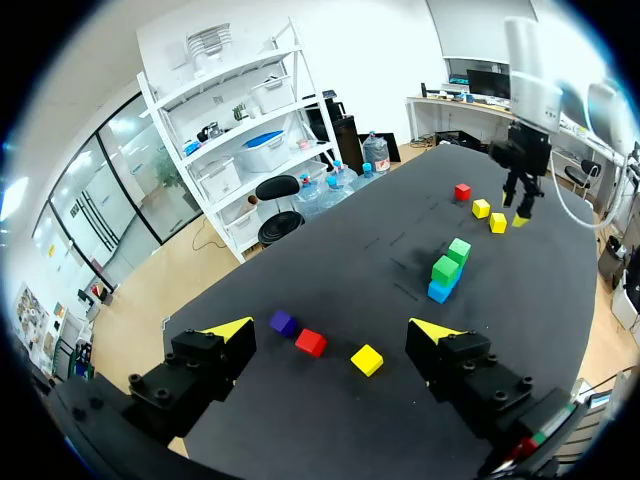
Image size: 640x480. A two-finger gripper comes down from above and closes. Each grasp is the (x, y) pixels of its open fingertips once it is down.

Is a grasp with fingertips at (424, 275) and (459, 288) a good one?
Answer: Yes

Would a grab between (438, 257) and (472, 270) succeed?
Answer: Yes

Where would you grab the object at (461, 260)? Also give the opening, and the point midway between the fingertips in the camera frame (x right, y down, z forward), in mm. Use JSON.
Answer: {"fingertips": [[430, 265], [465, 280]], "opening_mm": 63, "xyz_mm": [183, 44, 288]}

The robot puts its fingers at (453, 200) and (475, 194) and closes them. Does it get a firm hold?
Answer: Yes

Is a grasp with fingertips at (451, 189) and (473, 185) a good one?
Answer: No

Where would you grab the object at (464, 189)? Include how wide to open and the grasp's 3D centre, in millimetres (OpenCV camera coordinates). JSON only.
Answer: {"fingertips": [[451, 199], [471, 191]], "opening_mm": 76, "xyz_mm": [332, -124, 444]}

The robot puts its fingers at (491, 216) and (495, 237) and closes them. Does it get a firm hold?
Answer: Yes

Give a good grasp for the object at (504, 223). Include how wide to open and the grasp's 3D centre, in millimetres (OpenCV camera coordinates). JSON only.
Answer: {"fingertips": [[486, 226], [506, 227]], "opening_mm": 53, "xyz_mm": [354, -37, 343]}

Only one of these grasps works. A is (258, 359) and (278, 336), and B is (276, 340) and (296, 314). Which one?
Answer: B

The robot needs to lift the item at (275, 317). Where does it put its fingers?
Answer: [[275, 337], [295, 314]]

